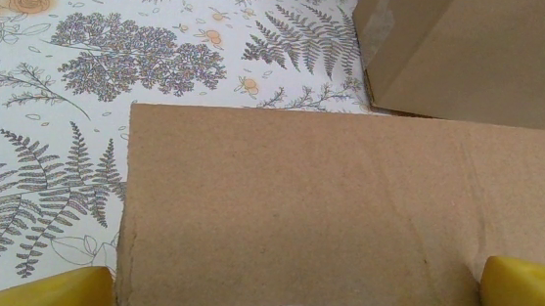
1. How far does the hand need to go straight ahead to be even with the box at (476,12)?
A: 11 centimeters B: 6 centimeters C: 20 centimeters
C
2. Is the box at (476,12) to the gripper's left or to its right?
A: right B: left
A
